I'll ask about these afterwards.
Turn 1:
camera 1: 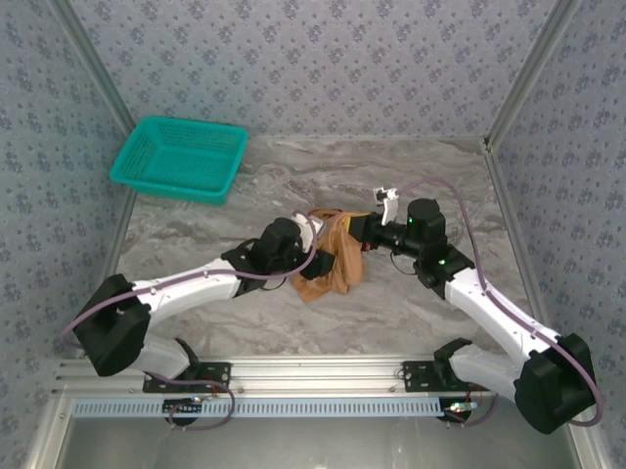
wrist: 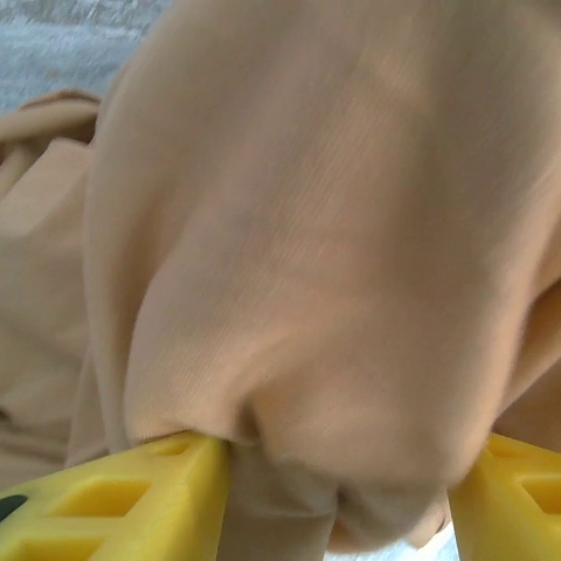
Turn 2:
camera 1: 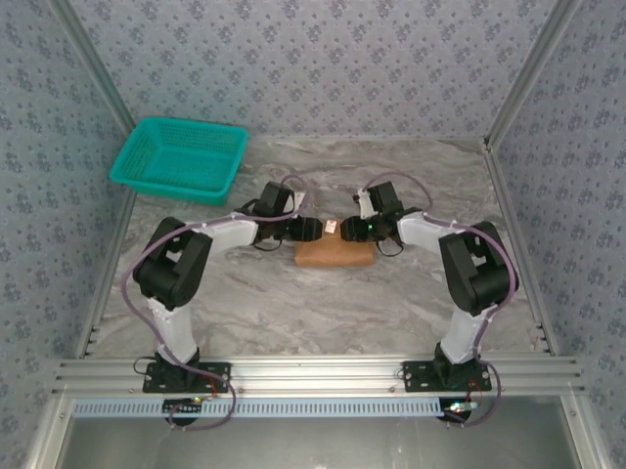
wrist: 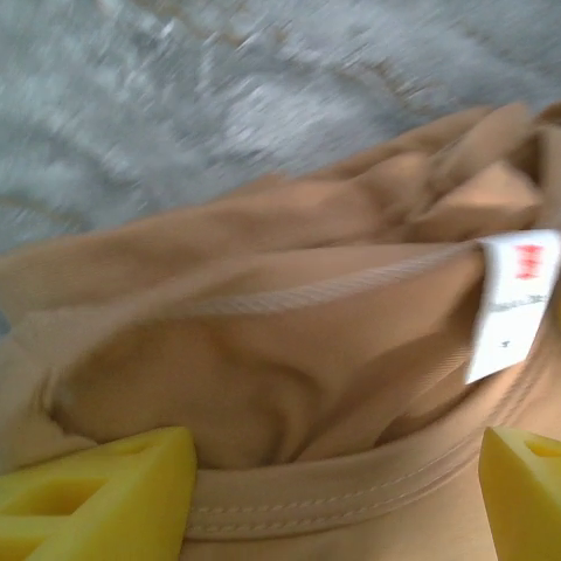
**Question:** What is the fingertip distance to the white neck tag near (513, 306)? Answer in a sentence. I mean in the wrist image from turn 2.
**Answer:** The straight-line distance between the gripper tips and the white neck tag near (513, 306) is 5.2 cm.

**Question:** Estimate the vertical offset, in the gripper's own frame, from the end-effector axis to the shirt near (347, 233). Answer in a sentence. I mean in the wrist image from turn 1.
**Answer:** Relative to where the jaws point in the wrist view, the shirt near (347, 233) is 4.9 cm up.

